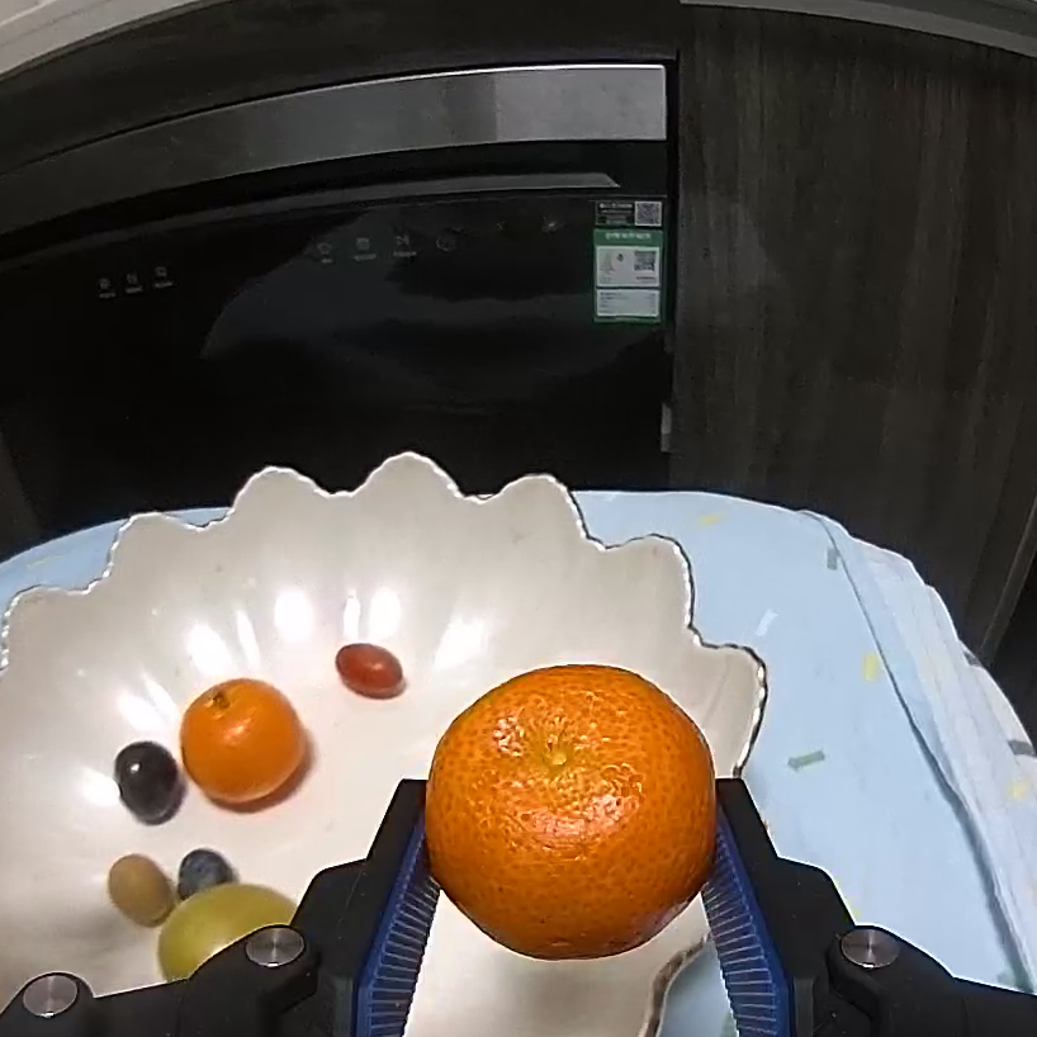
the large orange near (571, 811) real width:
4.0cm
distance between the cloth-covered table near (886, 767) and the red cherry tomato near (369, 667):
19.9cm
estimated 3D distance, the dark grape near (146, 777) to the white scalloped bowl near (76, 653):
6.7cm
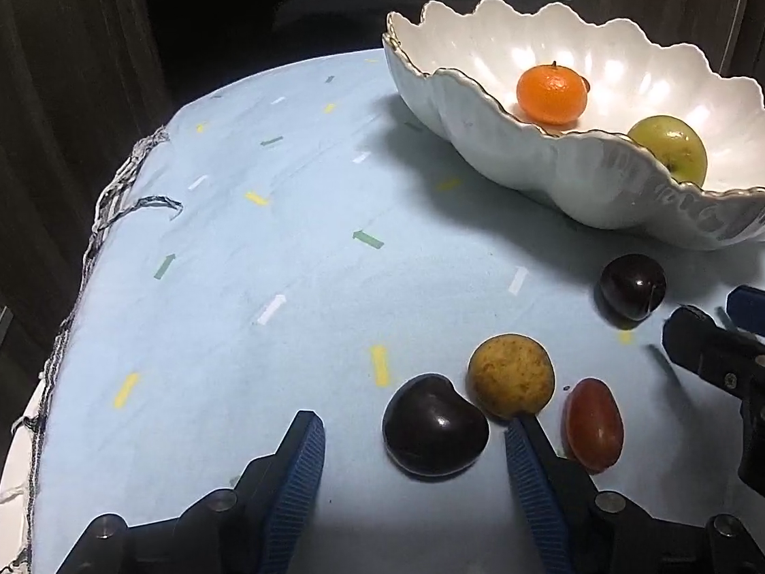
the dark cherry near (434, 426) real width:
2.9cm
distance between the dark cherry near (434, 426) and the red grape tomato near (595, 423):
4.8cm
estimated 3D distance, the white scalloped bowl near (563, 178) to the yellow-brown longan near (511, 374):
7.4cm
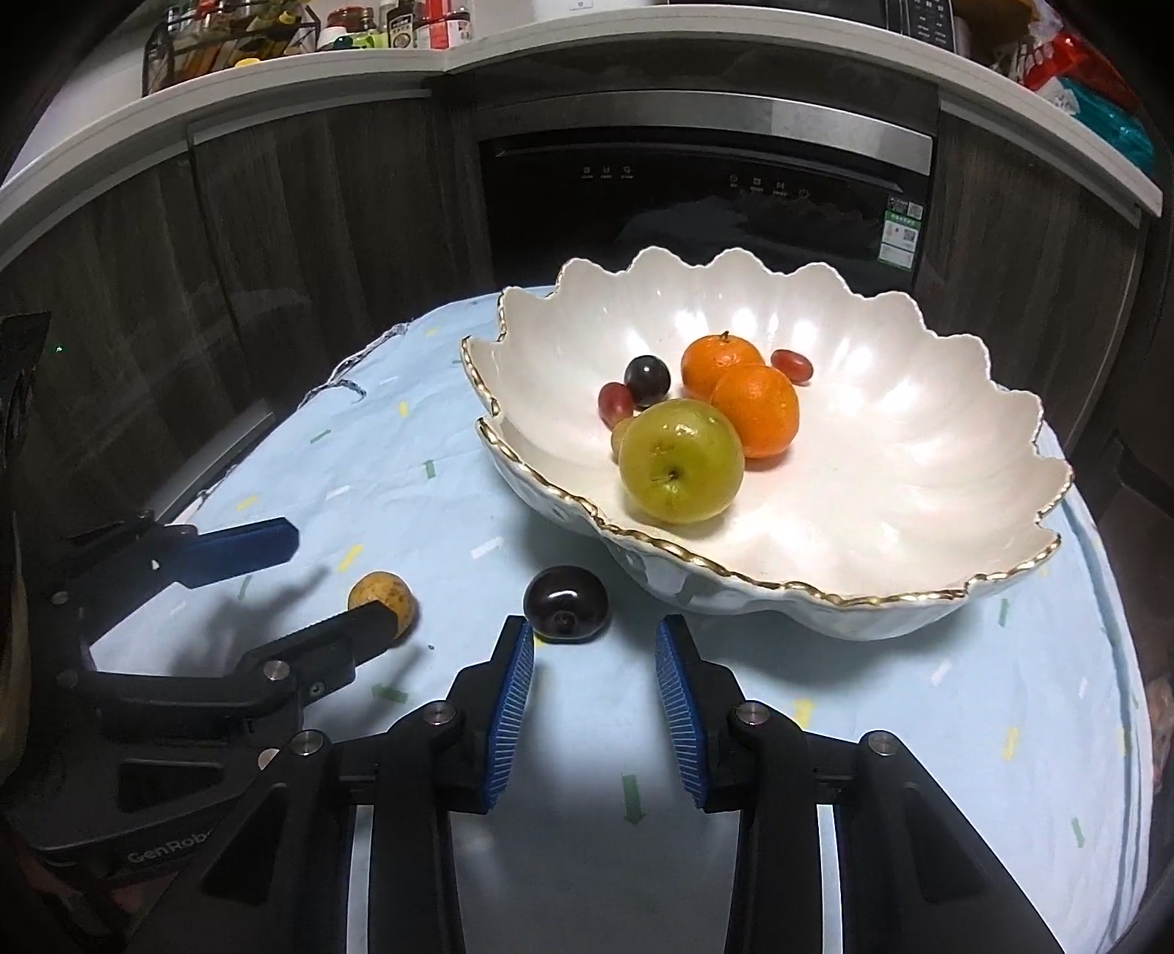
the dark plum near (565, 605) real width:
2.8cm
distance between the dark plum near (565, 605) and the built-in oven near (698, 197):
51.0cm
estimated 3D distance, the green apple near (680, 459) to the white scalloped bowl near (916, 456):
15.4cm
